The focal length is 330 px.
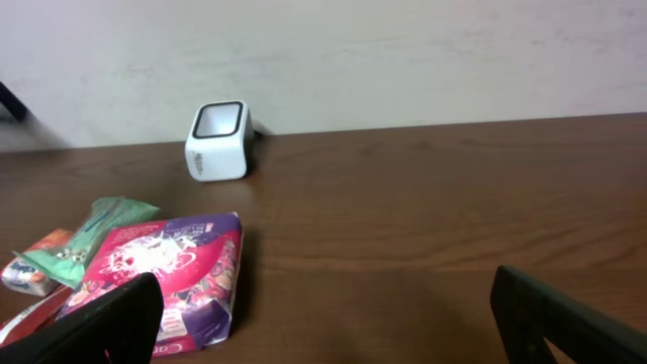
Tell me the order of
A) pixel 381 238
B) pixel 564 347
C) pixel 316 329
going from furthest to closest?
pixel 381 238 → pixel 316 329 → pixel 564 347

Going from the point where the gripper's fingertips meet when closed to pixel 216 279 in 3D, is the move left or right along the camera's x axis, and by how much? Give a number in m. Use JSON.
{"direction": "left", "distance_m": 0.080}

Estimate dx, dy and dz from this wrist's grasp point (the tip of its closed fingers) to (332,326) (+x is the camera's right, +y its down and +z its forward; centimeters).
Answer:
(1.0, 8.4, 17.3)

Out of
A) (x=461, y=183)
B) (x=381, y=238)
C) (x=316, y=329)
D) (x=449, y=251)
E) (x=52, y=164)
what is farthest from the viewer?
(x=52, y=164)

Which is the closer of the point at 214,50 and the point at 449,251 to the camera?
the point at 449,251

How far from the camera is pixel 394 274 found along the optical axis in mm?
307

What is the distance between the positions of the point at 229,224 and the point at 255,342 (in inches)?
4.17

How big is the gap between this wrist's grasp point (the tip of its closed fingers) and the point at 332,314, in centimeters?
19.9

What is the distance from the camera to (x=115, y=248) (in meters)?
0.289

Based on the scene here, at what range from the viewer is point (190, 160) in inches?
18.53

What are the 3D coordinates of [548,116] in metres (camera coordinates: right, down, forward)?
(0.393, -0.110, 0.561)

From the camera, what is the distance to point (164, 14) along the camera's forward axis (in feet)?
1.721

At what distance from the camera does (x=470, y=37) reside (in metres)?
0.506

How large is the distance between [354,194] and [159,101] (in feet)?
1.372

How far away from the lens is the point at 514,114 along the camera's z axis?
0.563 meters

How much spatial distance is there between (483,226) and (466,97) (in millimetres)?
289

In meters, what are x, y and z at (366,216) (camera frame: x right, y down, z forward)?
(0.054, 0.042, 0.386)

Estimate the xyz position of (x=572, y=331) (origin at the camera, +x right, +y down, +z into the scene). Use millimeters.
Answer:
(52, 31, 67)

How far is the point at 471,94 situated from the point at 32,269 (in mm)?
630

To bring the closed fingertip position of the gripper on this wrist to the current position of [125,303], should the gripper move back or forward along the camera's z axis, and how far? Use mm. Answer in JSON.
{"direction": "back", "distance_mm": 17}

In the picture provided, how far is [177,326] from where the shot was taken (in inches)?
9.29

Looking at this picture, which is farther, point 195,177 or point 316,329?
point 195,177

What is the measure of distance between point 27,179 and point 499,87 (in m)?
0.832

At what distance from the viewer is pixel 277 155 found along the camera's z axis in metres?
0.548

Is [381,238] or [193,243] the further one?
[381,238]

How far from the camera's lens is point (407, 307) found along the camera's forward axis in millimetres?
275
